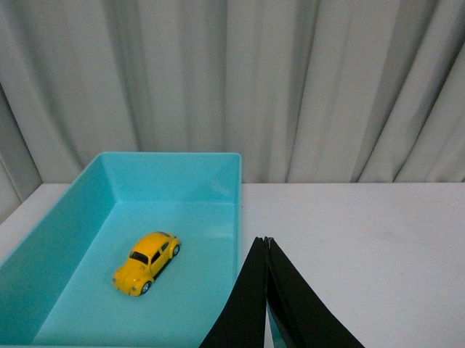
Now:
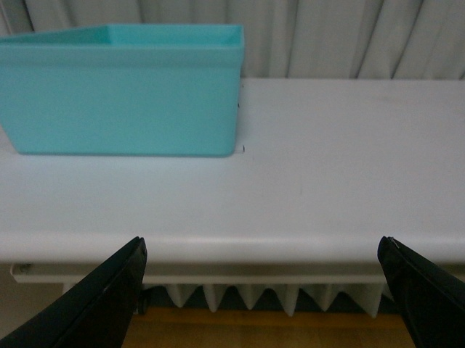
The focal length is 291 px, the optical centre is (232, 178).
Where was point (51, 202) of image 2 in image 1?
out of view
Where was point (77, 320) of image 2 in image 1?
on the gripper
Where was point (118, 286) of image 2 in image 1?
on the gripper
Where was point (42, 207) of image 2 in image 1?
out of view
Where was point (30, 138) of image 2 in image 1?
out of view
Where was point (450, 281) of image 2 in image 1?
on the gripper
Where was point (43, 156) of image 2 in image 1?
out of view
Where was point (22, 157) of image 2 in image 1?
out of view
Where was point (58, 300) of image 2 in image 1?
on the gripper
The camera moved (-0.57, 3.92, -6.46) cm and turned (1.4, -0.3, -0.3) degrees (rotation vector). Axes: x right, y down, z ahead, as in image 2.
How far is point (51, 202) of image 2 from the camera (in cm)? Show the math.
In image 1: out of view, so can't triangulate
Depth by eye ≈ 25.7 cm
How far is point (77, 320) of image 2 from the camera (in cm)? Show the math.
In image 1: it moves with the camera, so can't triangulate
Depth by eye ≈ 6.4 cm
